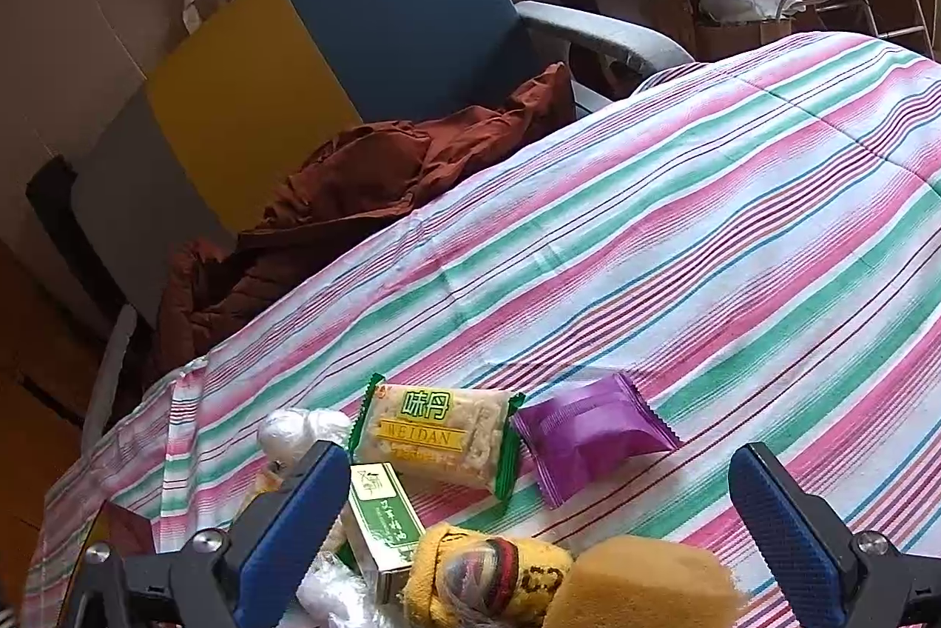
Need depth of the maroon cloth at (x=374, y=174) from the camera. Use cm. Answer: 50.0 cm.
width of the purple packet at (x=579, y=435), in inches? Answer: 2.4 in.
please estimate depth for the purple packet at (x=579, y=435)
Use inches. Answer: 7.9 in.
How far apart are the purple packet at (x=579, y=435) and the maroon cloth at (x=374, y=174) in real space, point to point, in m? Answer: 0.428 m.
